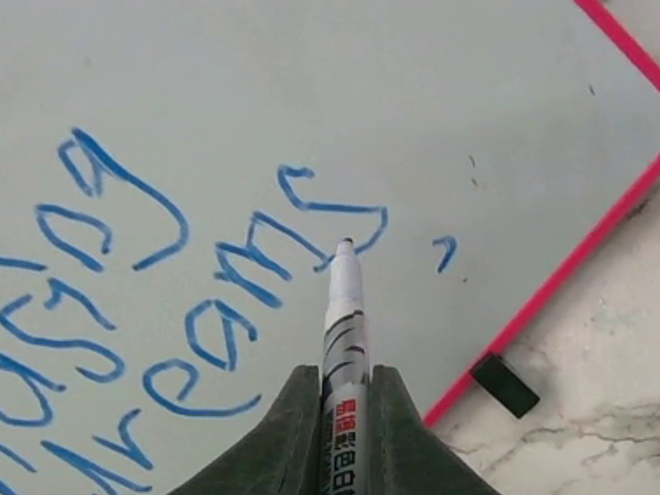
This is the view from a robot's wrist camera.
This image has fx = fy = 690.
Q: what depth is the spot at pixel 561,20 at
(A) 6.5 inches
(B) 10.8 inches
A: (B) 10.8 inches
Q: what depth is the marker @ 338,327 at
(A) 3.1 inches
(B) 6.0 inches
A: (B) 6.0 inches
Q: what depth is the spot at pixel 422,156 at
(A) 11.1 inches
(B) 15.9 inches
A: (A) 11.1 inches
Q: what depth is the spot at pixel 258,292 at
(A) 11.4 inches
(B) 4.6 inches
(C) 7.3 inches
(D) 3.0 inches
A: (A) 11.4 inches
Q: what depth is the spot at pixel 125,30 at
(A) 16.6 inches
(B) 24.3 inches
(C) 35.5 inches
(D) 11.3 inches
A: (D) 11.3 inches
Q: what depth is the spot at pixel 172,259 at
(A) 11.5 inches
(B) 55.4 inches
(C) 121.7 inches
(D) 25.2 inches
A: (A) 11.5 inches
